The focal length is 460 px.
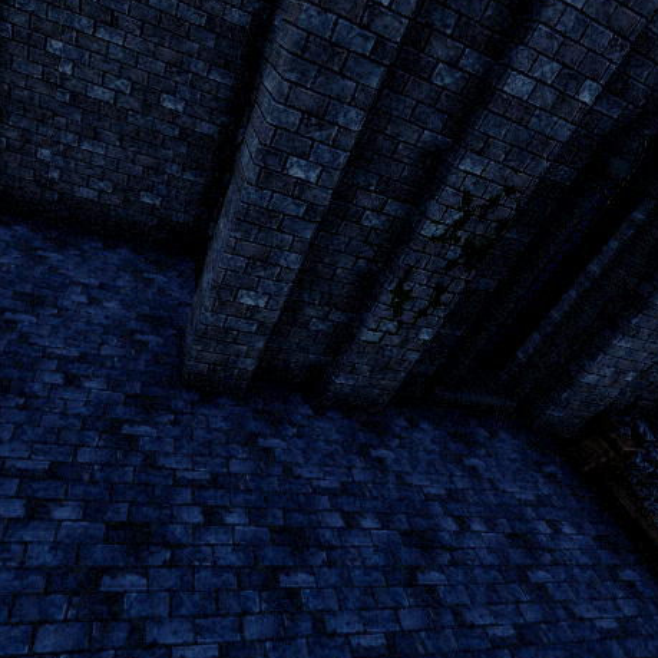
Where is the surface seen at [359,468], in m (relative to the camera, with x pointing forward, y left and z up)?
(5.68, -0.33, -1.65)

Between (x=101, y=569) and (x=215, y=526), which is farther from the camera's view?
(x=215, y=526)

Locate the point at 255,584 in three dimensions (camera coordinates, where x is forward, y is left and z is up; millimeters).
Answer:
(4085, 656, -2203)

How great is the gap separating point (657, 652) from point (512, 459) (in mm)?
2412

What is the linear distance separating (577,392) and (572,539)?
2205 millimetres

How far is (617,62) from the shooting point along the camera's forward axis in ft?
14.0

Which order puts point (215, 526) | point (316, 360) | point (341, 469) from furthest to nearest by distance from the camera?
point (316, 360) → point (341, 469) → point (215, 526)

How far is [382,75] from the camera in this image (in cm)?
380

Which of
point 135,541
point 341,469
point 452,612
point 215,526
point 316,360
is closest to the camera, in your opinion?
point 135,541

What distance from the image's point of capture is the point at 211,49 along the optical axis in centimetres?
604

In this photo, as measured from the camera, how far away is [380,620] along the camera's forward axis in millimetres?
4356

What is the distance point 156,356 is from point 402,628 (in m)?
3.88

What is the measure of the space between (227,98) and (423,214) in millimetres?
3708

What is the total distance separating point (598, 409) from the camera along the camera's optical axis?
8.00m

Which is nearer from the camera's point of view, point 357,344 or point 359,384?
point 357,344

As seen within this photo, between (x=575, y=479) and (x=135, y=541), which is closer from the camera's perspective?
(x=135, y=541)

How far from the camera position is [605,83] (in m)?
4.68

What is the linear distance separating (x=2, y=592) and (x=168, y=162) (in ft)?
19.0

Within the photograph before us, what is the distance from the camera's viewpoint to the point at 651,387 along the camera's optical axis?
8527 mm

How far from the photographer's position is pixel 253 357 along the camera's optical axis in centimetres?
543

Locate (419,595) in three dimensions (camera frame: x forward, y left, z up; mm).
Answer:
(4724, -844, -2567)

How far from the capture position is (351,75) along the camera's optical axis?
147 inches

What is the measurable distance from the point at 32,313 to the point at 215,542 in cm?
353
